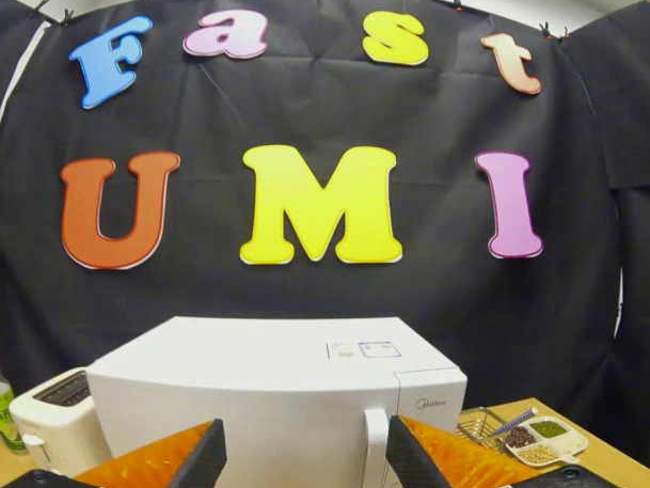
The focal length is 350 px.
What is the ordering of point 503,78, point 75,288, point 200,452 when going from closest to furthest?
point 200,452 < point 75,288 < point 503,78

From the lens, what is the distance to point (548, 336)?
676 millimetres

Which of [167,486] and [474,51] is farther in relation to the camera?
[474,51]

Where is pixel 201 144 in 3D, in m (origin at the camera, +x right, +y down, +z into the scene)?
(-0.264, -0.249, 0.679)

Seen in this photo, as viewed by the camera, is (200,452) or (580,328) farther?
(580,328)

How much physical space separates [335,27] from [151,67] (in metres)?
0.491

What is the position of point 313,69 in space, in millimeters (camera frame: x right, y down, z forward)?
(-24, -481, 730)

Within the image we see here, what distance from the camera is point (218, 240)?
0.672m

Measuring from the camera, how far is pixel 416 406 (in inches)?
10.56

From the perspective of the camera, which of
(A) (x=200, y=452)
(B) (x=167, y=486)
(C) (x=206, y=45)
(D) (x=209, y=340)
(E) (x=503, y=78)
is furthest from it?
(E) (x=503, y=78)

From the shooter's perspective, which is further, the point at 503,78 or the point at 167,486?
the point at 503,78

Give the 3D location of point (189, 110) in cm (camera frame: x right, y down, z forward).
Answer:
(-30.1, -35.0, 67.8)

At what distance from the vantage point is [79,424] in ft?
0.898

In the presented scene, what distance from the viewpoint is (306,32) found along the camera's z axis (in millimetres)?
737

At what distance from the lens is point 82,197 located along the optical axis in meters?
0.613

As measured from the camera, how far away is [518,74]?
0.780m

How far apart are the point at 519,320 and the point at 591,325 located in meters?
0.238

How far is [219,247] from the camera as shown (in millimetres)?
672

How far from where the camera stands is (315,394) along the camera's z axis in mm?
261

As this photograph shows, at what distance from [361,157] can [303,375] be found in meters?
0.576

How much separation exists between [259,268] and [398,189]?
1.167ft

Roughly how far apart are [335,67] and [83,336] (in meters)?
0.915

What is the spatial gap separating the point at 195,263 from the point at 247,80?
1.605ft
